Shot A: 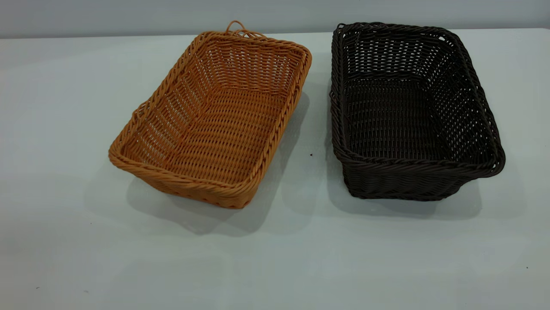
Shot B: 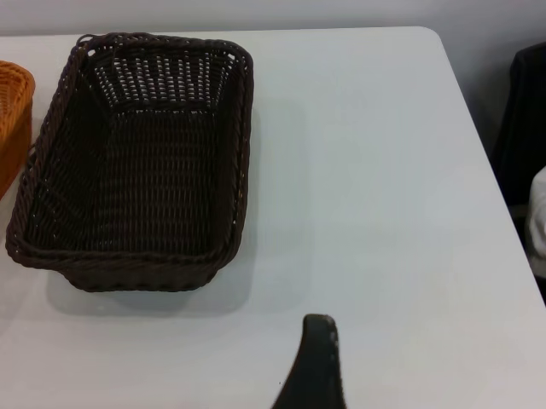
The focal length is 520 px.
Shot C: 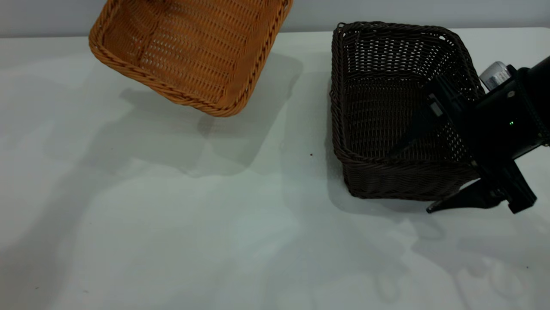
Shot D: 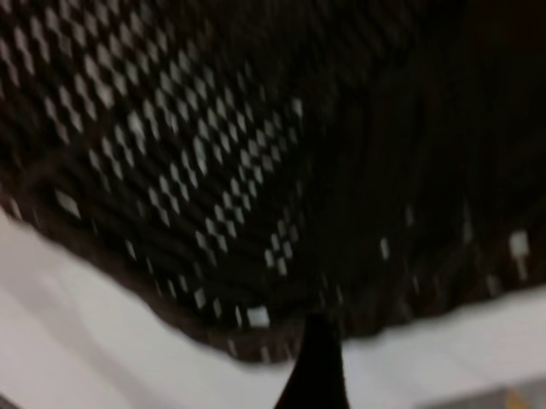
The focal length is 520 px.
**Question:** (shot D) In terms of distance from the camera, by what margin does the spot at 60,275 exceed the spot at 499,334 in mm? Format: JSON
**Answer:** {"value_mm": 177}

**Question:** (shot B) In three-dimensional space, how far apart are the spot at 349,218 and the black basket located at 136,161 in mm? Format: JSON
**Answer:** {"value_mm": 256}

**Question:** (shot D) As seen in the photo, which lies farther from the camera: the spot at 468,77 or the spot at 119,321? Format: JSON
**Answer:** {"value": "spot at 119,321"}

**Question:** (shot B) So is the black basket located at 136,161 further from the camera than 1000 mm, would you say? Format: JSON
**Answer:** {"value": false}

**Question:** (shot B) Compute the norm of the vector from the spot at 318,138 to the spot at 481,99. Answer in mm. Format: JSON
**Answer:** {"value_mm": 446}

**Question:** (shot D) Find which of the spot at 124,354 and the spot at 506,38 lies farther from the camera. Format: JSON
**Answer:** {"value": "spot at 124,354"}

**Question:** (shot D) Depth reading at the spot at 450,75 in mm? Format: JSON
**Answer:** {"value_mm": 189}

